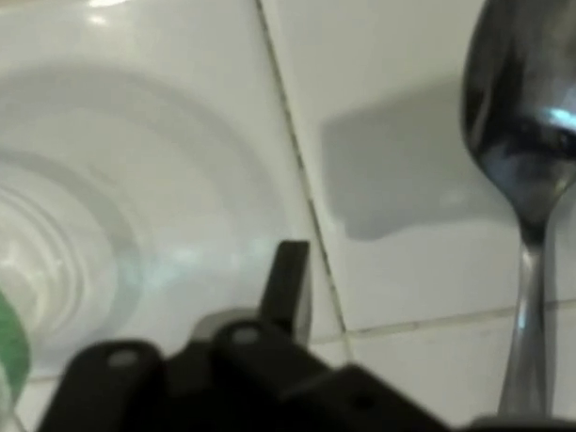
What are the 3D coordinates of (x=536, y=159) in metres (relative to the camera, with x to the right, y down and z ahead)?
(0.056, -0.013, 0.151)

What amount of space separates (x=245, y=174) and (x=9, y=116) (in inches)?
2.38

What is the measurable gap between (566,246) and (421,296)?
1.67 inches

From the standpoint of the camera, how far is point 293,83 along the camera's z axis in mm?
168

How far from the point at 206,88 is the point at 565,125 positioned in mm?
85

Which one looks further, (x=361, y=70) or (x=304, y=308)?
(x=361, y=70)

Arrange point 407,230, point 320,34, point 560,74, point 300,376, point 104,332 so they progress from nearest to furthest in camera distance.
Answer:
point 300,376
point 560,74
point 320,34
point 407,230
point 104,332

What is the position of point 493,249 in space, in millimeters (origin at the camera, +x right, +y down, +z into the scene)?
(56, 9, 183)

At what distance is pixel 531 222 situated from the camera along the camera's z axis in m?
0.167

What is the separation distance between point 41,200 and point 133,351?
9.5cm

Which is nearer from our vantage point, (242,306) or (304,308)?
(304,308)

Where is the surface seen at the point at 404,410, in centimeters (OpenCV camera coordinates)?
(1.5, 2.5, 8.9)

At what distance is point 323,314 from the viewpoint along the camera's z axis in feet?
0.661

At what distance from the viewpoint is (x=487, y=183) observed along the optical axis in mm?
174

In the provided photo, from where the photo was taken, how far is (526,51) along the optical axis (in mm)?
134

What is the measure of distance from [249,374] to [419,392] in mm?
117

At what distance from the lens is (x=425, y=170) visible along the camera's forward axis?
0.573 feet

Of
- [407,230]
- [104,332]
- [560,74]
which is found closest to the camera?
[560,74]

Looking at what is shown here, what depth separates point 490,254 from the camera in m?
0.184

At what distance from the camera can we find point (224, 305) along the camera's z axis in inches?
8.03

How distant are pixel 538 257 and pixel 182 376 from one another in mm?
101

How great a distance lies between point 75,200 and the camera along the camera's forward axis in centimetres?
19.3
